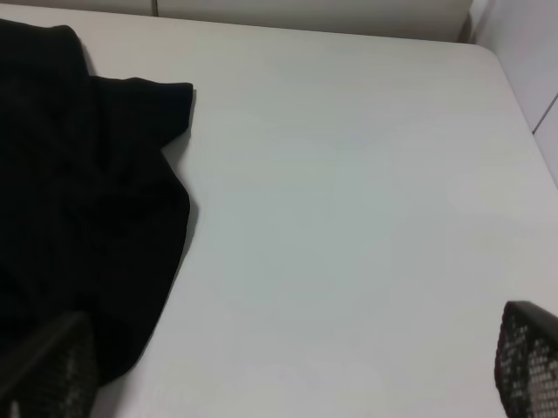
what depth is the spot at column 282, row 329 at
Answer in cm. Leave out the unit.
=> 38.9
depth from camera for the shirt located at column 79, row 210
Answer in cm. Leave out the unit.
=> 42.3
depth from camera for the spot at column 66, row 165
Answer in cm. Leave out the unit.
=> 45.2
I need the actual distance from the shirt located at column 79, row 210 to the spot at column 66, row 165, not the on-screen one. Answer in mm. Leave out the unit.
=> 52
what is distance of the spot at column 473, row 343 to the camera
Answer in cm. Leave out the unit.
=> 40.3
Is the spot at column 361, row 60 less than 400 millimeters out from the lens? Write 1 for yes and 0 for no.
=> 0
